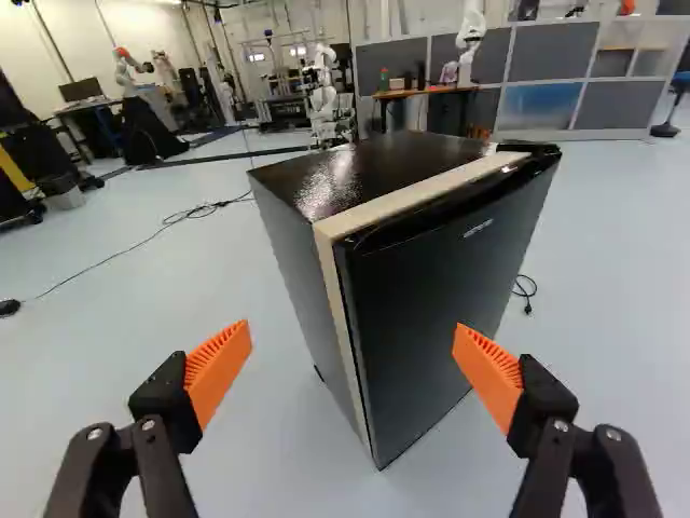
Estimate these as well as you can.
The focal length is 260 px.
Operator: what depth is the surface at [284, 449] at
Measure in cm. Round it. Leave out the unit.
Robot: 81
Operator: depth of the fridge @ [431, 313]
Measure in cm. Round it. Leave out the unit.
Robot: 46
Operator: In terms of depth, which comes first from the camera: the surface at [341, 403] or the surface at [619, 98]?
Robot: surface at [341, 403]
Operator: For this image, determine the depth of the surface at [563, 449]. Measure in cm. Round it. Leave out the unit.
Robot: 9
